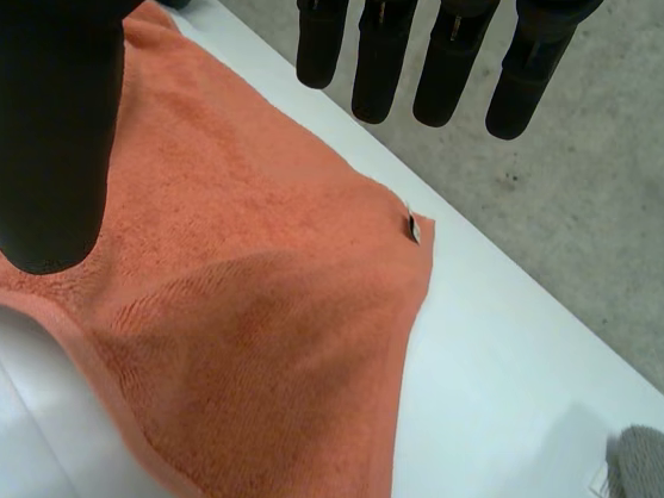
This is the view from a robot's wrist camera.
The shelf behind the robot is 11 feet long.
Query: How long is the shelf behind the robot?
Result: The shelf behind the robot is 11 feet long.
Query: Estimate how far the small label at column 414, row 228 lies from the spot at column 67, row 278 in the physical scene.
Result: About 31.3 cm.
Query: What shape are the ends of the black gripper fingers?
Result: Rounded
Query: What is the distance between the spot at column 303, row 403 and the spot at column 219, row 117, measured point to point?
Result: About 24.9 cm.
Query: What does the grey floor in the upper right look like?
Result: Mottled, with small dark specks
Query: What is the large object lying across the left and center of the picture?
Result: An orange towel
